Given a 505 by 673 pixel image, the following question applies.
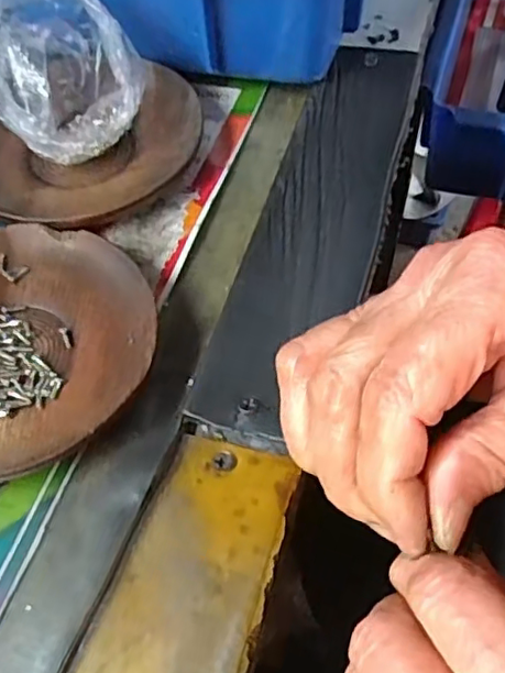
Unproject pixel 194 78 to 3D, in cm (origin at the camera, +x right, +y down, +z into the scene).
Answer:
(-3.1, -13.1, 35.4)

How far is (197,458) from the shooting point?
23.1cm

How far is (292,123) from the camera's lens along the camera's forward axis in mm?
347

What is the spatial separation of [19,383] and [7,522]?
0.053 meters

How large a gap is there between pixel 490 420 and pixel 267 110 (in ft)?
0.743

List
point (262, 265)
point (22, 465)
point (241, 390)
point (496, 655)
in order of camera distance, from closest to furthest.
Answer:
1. point (496, 655)
2. point (22, 465)
3. point (241, 390)
4. point (262, 265)

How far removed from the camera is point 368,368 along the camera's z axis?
0.570 ft

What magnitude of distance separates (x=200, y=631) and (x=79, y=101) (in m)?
0.259

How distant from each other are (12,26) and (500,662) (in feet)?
1.057

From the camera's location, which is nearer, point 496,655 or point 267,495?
point 496,655

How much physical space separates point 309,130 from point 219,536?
0.645ft

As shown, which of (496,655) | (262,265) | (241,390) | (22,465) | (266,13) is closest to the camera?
(496,655)

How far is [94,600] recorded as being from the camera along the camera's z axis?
20.1cm

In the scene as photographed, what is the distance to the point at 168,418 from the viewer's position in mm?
240

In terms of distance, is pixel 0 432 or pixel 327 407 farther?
pixel 0 432

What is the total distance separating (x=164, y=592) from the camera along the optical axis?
20.3 centimetres

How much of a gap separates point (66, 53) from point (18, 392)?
0.184 m

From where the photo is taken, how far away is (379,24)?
0.387 m

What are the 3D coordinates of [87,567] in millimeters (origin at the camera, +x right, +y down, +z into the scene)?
(-54, 76, 206)

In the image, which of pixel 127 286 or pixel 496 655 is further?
pixel 127 286

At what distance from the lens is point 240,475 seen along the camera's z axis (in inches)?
8.96

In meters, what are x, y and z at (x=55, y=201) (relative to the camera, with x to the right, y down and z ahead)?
(-0.090, -0.060, 0.304)

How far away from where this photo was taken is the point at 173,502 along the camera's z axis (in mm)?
222
